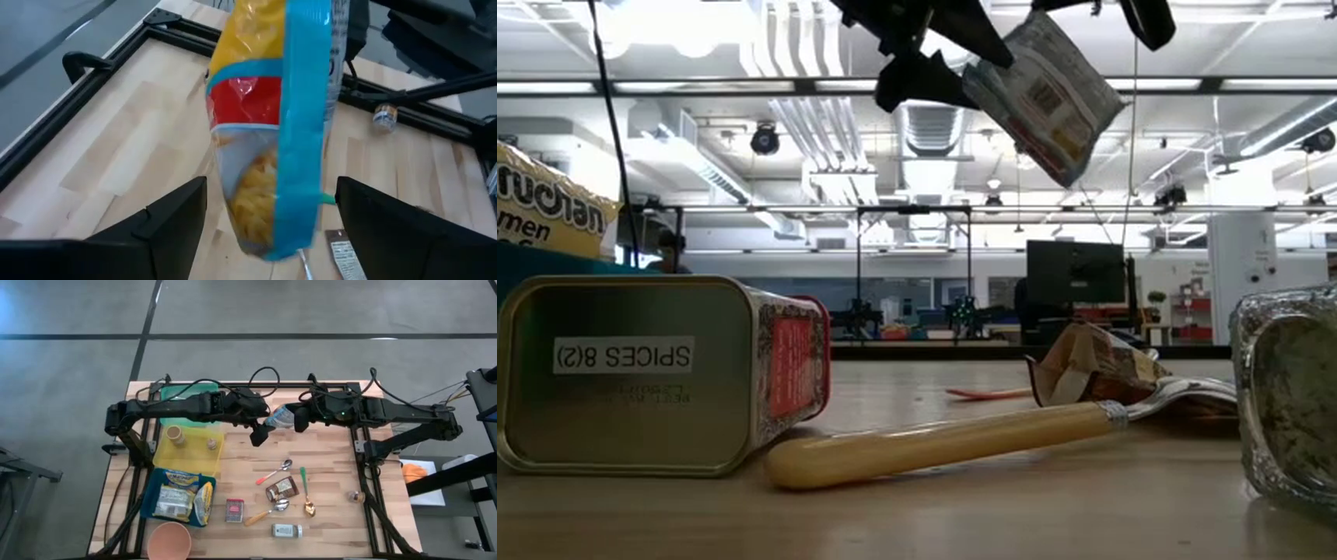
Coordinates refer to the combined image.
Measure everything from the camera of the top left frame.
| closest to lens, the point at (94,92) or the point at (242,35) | The point at (242,35) |
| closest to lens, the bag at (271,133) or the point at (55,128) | The bag at (271,133) |
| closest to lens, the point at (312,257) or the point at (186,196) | The point at (186,196) |
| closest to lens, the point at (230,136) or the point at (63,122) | The point at (230,136) |
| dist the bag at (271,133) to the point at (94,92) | 44.9cm |
